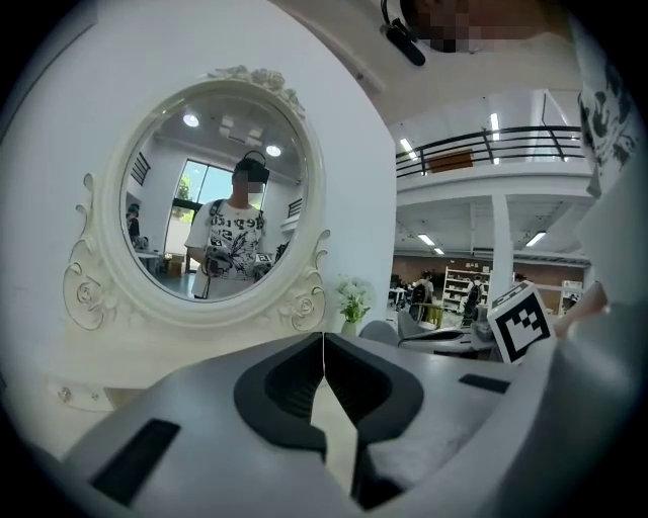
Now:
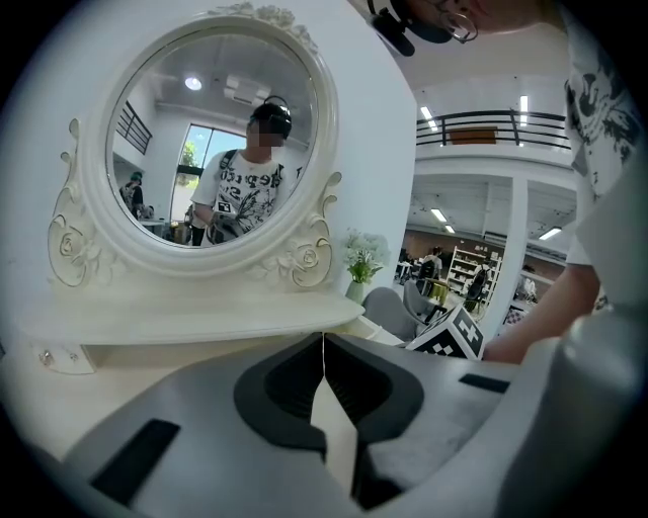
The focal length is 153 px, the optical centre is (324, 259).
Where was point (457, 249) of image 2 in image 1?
[448, 269]
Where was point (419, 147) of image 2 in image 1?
[402, 179]
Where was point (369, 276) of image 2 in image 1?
[359, 317]
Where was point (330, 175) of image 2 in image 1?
[321, 232]
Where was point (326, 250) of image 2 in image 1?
[320, 296]
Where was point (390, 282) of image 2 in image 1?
[382, 315]
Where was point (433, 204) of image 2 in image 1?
[420, 230]
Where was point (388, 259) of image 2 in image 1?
[375, 302]
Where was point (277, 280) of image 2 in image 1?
[279, 327]
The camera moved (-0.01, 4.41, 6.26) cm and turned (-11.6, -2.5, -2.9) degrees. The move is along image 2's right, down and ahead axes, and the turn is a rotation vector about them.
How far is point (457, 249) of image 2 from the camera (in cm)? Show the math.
In image 1: (448, 269)
Lens distortion: too large to triangulate
Depth by eye: about 428.2 cm
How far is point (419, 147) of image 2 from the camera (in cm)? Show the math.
In image 1: (402, 179)
Lens distortion: too large to triangulate
Depth by eye: about 236.2 cm
